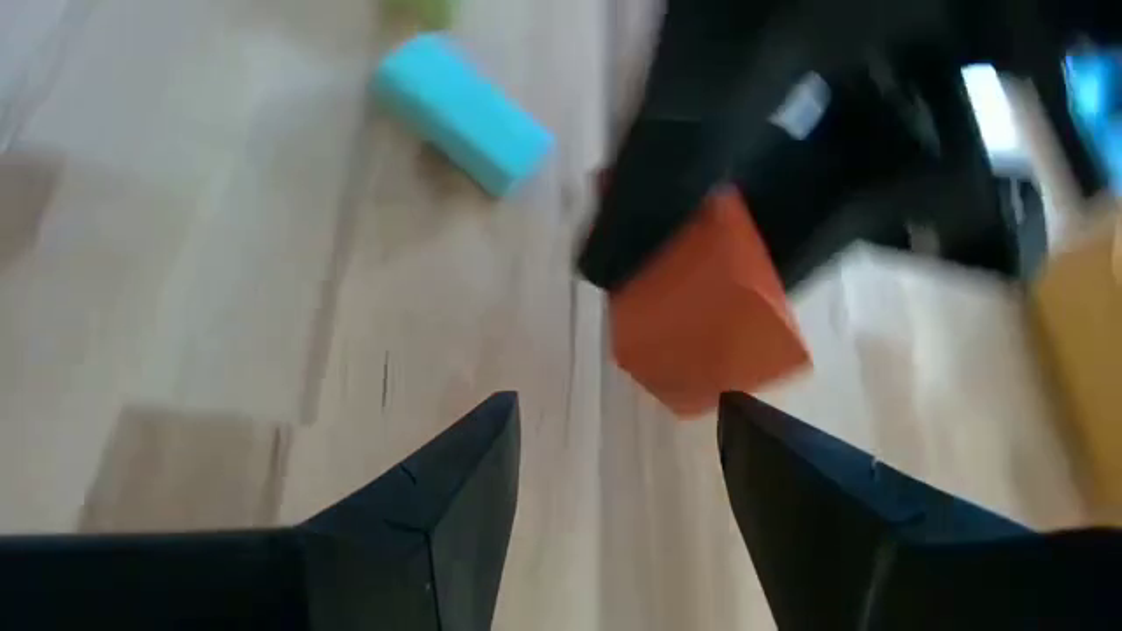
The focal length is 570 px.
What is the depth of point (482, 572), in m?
0.080
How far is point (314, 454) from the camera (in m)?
0.153
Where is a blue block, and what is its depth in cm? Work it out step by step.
Location: (426, 85)
Endpoints: (395, 51), (528, 175)
Span in pixels = √((528 − 395)² + (175 − 51)²) = 182 px
True span ≈ 6.2 cm
Depth = focal length × true span ÷ span in pixels = 570 × 6.2 ÷ 182 = 19.4 cm
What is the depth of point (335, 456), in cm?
15.5
